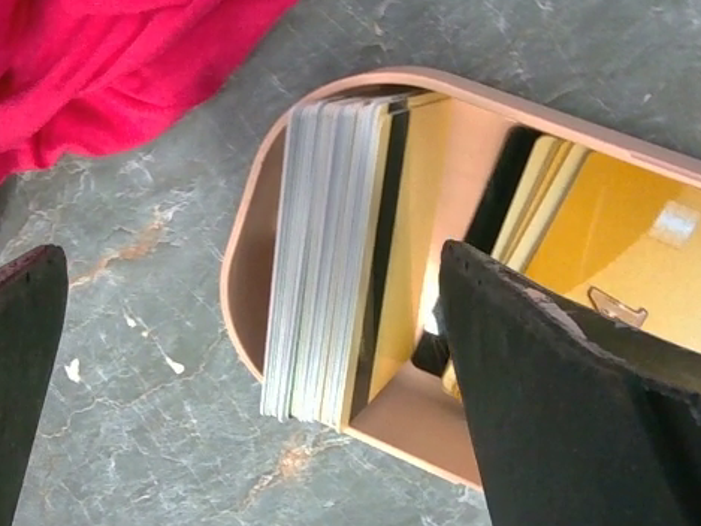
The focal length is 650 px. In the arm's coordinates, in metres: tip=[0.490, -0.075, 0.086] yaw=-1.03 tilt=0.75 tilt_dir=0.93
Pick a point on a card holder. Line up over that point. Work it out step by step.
Card holder: pixel (413, 422)
Where the gripper would land: (266, 243)
Gap right in the image ≈ 0.035 m
Gap up in the image ≈ -0.062 m
Image right, in the arm's axes = (cos(yaw), sin(yaw)) = (cos(-1.03), sin(-1.03)) = (0.515, -0.857)
Image up, in the arm's axes = (-sin(yaw), cos(yaw)) = (0.857, 0.515)
Move = gap right * image right + gap up * image up = 0.035 * (0.515, -0.857) + (-0.062) * (0.857, 0.515) = (-0.035, -0.062) m
Goal = tip + move = (0.490, -0.075) + (-0.035, -0.062) = (0.455, -0.137) m
Distance to move = sqrt((-0.035)^2 + (-0.062)^2) = 0.071 m
Already lined up (within 0.02 m)? 0.071 >= 0.02, so no
